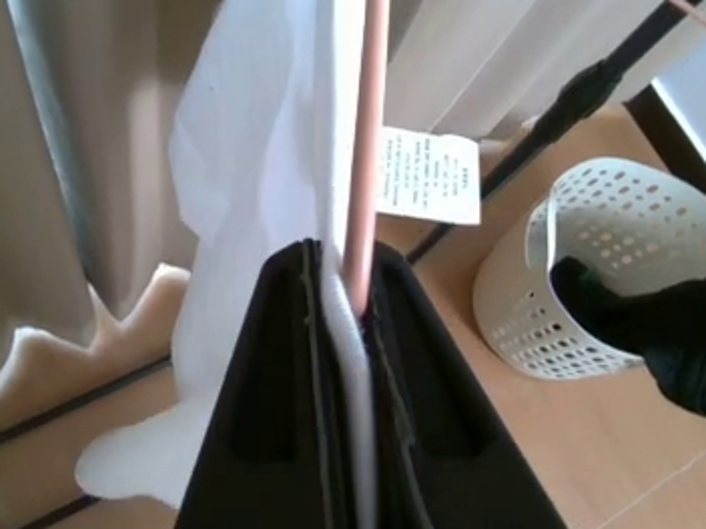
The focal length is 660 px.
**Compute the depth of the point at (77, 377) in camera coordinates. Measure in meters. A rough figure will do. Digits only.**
1.15

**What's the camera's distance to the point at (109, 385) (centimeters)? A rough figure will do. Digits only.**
115

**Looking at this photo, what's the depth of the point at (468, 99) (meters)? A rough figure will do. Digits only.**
1.16

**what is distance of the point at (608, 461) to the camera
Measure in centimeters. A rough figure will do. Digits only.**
139

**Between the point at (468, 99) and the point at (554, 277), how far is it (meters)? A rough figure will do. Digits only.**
0.49

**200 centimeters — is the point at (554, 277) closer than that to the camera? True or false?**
true

